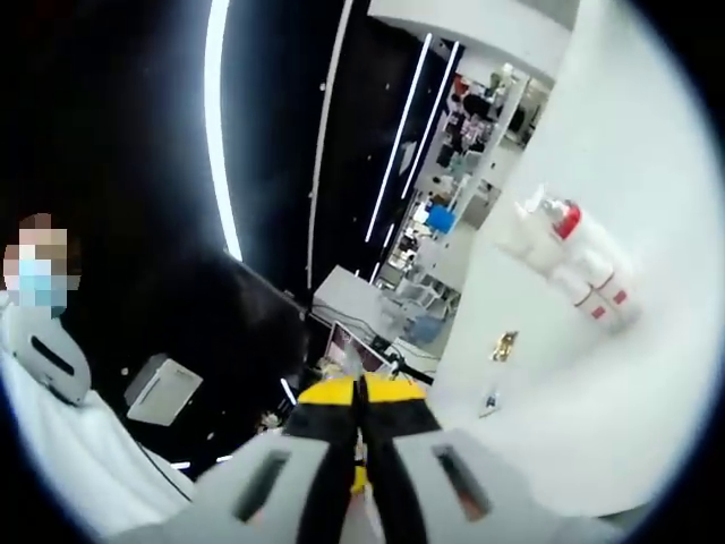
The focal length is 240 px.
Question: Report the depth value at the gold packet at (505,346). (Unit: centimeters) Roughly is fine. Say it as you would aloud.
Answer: thirty-eight centimetres

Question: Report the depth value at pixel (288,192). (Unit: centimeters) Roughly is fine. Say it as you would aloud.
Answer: two hundred eighty-three centimetres

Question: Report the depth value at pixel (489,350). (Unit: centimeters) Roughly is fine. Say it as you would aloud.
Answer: forty-four centimetres

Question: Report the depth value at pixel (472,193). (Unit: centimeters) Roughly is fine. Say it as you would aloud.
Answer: two hundred thirty-seven centimetres

